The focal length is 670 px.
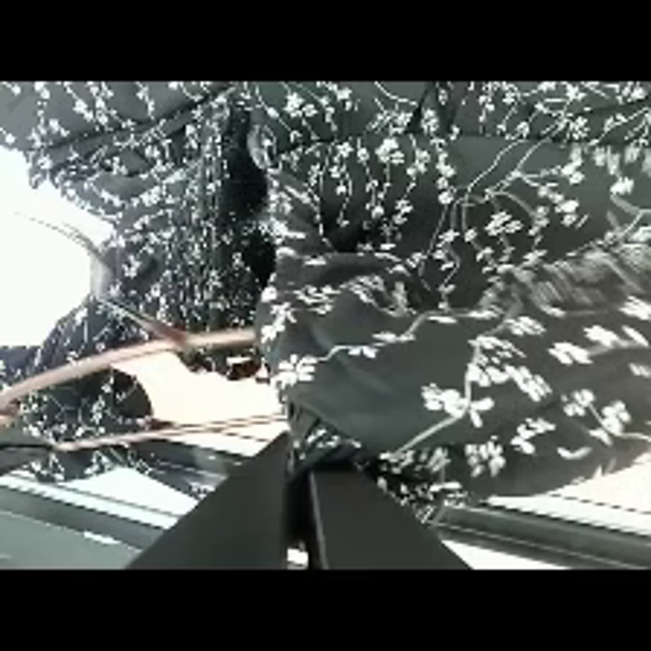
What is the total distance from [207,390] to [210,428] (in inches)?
1.09

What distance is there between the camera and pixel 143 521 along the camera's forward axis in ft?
1.720

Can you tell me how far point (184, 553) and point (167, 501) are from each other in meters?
0.417

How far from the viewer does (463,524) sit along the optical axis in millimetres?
418

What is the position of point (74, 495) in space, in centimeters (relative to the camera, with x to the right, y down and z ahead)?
(-17.3, 11.0, 55.0)

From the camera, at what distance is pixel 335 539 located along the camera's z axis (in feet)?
0.374

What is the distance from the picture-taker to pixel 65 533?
558 millimetres

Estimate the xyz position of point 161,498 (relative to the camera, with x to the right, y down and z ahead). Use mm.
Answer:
(-94, 105, 514)

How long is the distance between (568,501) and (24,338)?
0.409m

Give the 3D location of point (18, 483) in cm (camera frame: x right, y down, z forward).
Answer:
(-22.7, 10.5, 57.4)

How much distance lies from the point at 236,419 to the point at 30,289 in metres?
0.198

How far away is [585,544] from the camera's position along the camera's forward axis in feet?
1.279

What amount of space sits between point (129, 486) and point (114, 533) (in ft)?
0.144

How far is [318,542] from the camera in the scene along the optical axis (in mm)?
114

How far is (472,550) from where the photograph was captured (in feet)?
1.367

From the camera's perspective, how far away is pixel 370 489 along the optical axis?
5.35 inches

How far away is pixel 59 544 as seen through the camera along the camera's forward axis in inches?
22.16
